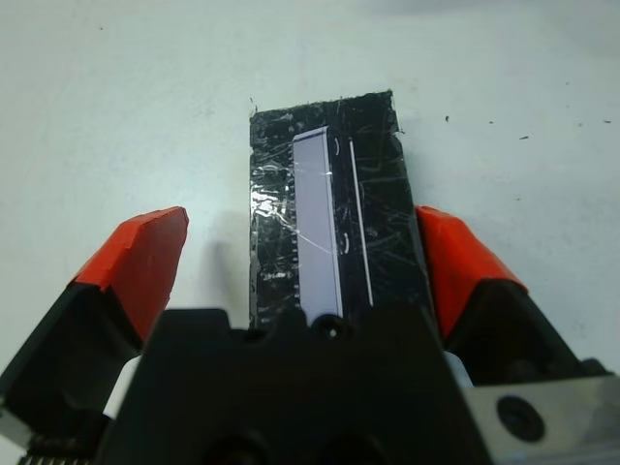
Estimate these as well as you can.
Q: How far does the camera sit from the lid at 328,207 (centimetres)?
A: 10.8
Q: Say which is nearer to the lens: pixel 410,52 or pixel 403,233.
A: pixel 403,233
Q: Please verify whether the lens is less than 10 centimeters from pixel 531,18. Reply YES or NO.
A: NO
